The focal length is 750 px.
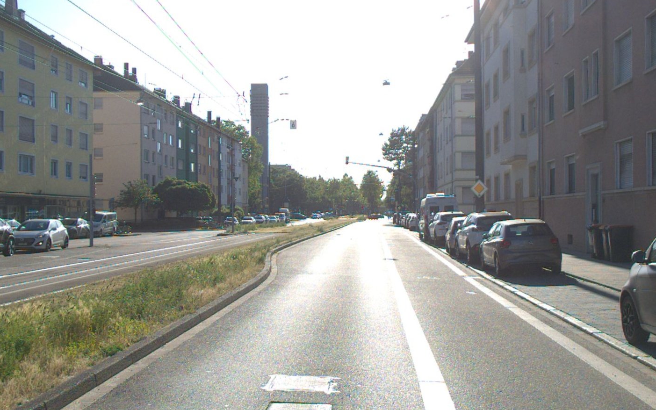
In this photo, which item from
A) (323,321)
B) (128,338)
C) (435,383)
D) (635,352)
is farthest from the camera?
(323,321)

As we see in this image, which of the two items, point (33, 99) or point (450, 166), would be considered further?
point (450, 166)

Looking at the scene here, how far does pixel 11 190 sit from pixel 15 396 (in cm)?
5538

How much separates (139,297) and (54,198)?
5683 cm

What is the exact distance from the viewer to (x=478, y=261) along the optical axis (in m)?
25.8

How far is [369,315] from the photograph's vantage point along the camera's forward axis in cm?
1171

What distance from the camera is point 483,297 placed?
15.3 m

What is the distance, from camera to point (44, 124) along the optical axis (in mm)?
62507

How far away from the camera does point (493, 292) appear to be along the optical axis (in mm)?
16370

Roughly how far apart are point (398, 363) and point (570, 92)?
82.1 ft

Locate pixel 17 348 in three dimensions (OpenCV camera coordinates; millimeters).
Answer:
(-2923, 1288, 7094)

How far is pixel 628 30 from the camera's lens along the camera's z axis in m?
22.9

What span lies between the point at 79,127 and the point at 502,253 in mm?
57731

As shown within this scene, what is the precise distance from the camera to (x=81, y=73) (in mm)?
70824

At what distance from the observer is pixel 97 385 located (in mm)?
6457

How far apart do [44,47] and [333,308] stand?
57.3 metres

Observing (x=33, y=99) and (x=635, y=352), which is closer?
(x=635, y=352)

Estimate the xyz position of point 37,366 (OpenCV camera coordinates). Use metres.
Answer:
(-2.52, 1.34, 6.57)

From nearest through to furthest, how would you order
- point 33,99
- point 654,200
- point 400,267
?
point 654,200 < point 400,267 < point 33,99

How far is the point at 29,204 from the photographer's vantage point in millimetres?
59526

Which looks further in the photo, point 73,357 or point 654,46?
point 654,46

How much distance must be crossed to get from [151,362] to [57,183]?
201 feet

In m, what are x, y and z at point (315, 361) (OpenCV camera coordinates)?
(-0.13, 1.58, 8.00)
